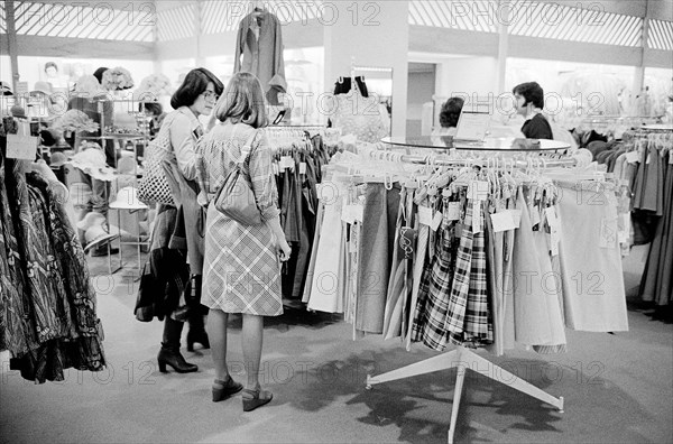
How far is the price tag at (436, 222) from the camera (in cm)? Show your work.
Opposite edges: (440, 212), (432, 230)
Physical size ≈ 7.5 cm
Size in the image = √((440 − 432)² + (230 − 212)²) = 20 px
Focal length ≈ 630 px
Depth = focal length × physical size / size in the image = 630 × 7.5 / 20 = 236.2 cm
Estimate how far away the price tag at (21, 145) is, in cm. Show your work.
Opposite edges: (6, 147), (37, 147)
Physical size ≈ 10.2 cm
Size in the image = 37 − 6 = 31 px
Depth = focal length × physical size / size in the image = 630 × 10.2 / 31 = 207.3 cm
